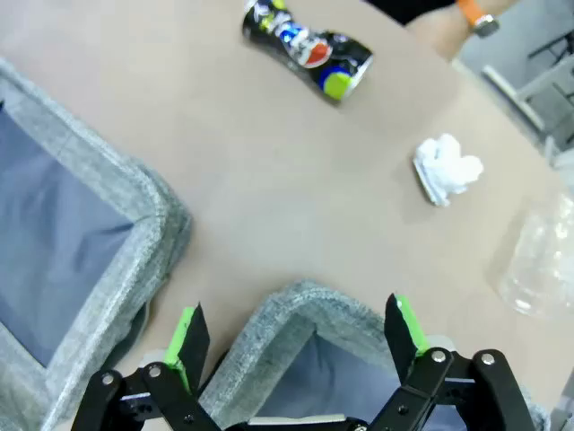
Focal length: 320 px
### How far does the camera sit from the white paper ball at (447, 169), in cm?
approx. 24.9 cm

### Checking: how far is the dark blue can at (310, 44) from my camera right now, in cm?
approx. 23.2 cm

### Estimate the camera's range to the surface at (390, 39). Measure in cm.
approx. 29.3 cm

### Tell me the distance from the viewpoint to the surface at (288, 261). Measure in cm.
approx. 25.1 cm

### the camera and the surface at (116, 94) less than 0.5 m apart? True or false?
true

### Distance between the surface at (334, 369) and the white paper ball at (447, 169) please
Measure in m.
approx. 0.185 m

